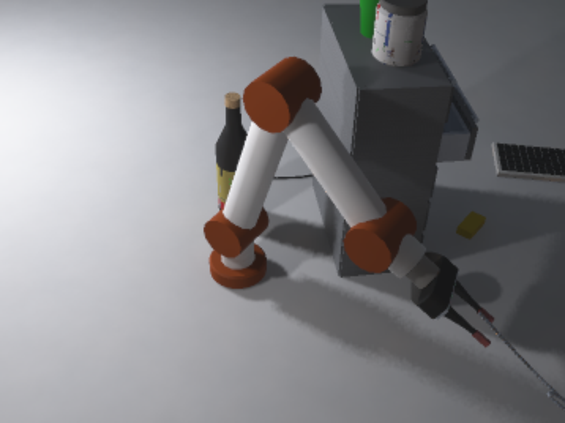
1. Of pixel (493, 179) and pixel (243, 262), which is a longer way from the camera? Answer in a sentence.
Pixel (493, 179) is the more distant one.
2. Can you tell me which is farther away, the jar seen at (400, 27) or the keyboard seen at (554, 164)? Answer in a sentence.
My answer is the keyboard.
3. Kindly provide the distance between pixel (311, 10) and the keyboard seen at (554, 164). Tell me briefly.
Around 1.01 metres, point to point.
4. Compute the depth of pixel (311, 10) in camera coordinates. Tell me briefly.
Roughly 2.36 metres.
